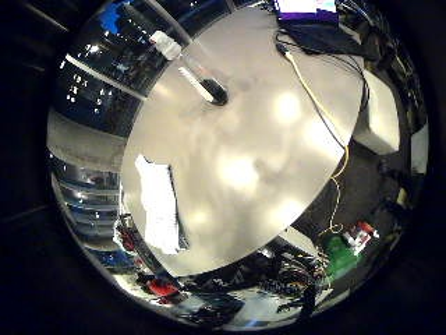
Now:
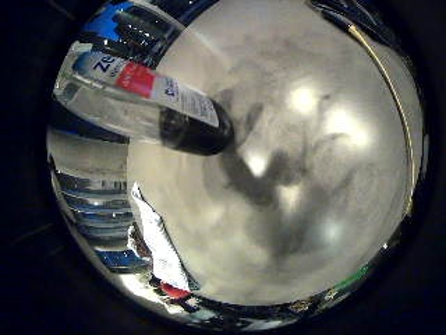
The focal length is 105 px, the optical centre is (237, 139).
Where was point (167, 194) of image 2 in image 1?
[183, 141]
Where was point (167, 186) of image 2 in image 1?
[184, 135]
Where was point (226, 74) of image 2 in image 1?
[224, 80]
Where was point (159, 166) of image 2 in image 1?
[178, 127]
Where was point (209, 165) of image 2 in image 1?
[215, 114]
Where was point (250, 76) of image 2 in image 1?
[234, 81]
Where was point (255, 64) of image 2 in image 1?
[237, 76]
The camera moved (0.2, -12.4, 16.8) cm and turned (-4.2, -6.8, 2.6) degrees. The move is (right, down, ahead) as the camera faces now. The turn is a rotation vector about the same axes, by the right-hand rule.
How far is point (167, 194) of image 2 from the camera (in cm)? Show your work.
Match in image 1: (183, 141)
Lens distortion: too large to triangulate
Depth ~ 17.1 cm
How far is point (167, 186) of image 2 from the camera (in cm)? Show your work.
Match in image 1: (184, 135)
Lens distortion: too large to triangulate
Depth ~ 17.3 cm
